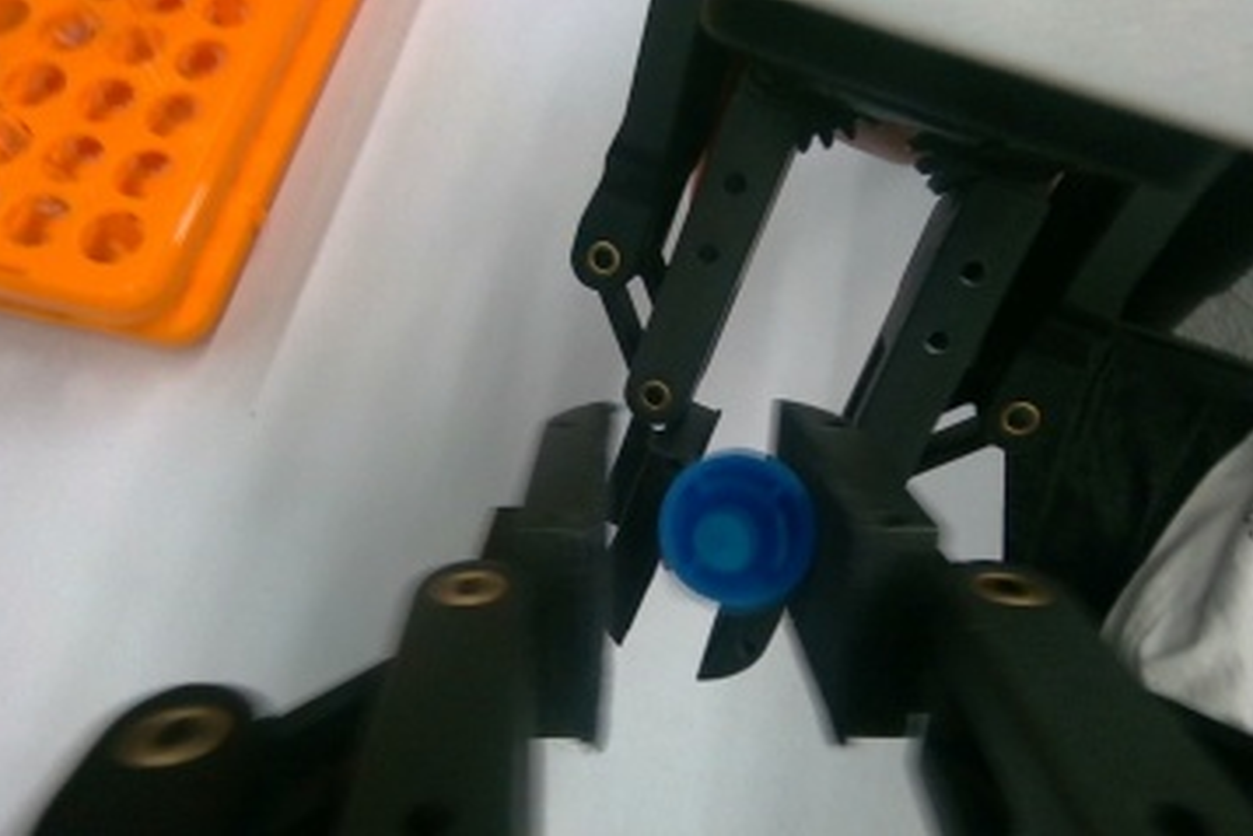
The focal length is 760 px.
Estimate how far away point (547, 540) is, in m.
0.075
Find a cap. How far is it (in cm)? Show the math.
Pixel: (736, 529)
Edge pixels: (700, 595), (778, 459)
Apparent size = √((778 − 700)² + (595 − 459)²) = 157 px
Actual size ≈ 1.9 cm
Distance from the camera = focal length × actual size / apparent size = 760 × 1.9 / 157 = 9.2 cm
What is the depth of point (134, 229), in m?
0.222
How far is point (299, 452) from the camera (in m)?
0.248
